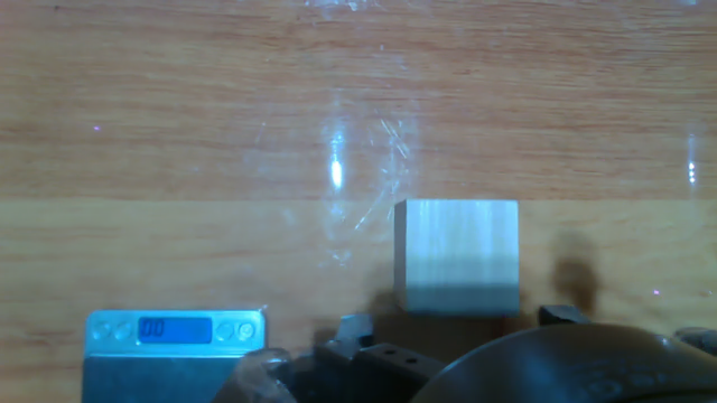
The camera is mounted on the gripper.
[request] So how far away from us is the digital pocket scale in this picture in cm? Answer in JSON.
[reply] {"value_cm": 30.0}
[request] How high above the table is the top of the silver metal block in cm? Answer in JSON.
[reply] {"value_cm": 5.8}
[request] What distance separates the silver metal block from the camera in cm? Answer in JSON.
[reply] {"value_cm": 26.3}
